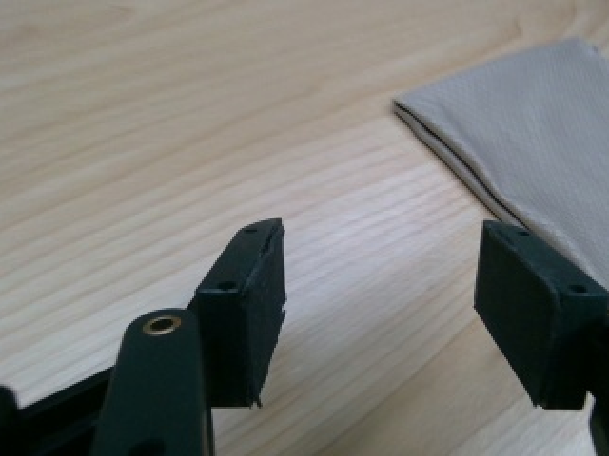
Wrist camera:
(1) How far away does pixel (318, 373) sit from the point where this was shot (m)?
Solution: approx. 0.114 m
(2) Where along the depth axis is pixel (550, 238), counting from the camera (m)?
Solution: approx. 0.140 m
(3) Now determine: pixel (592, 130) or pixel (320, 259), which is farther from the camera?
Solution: pixel (592, 130)
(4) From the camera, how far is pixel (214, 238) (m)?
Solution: approx. 0.137 m
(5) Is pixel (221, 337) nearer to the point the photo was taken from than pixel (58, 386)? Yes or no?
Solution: yes
